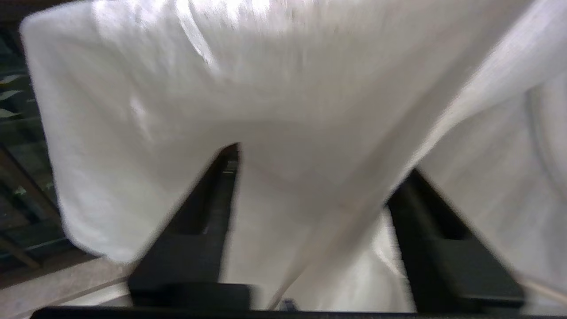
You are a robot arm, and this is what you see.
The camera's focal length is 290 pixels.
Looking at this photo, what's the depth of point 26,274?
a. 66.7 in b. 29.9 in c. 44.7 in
b

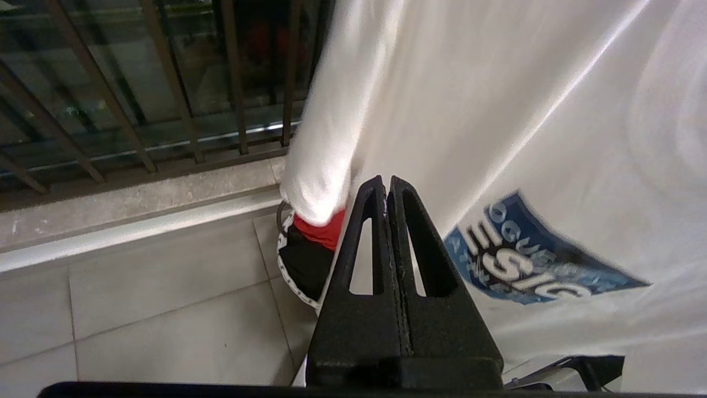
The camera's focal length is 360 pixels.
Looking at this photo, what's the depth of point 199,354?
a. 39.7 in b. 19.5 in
a

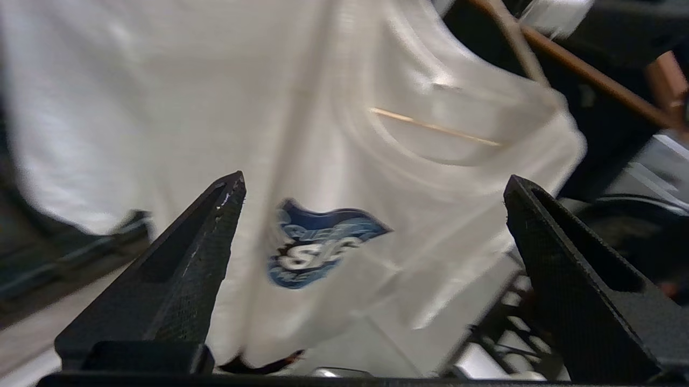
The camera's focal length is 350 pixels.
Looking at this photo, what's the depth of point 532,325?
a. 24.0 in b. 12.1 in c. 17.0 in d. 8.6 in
a

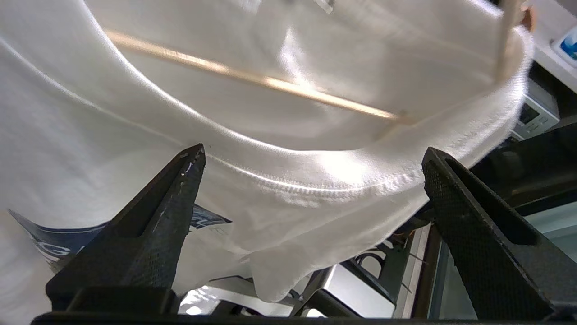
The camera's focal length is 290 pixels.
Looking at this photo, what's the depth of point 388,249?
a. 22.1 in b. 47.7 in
a

